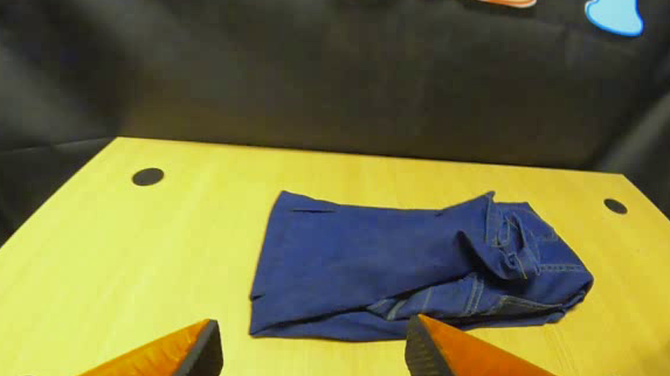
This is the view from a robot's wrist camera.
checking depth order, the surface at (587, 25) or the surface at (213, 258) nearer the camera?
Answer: The surface at (213, 258)
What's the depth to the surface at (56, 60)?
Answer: 48.8 centimetres
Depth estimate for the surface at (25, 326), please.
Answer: 27.7 centimetres
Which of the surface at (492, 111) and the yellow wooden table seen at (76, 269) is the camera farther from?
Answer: The surface at (492, 111)
